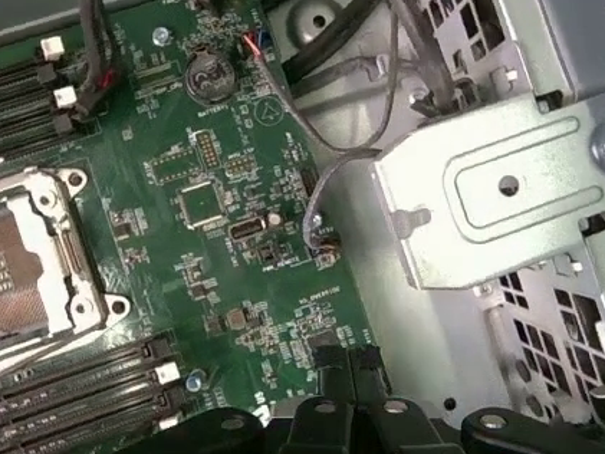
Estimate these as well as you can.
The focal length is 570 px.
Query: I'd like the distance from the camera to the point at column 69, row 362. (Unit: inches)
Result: approximately 9.4 in
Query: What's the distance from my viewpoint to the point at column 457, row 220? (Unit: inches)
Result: approximately 6.4 in
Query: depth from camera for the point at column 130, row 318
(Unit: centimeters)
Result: approximately 24.0 cm
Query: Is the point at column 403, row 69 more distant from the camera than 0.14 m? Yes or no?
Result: yes
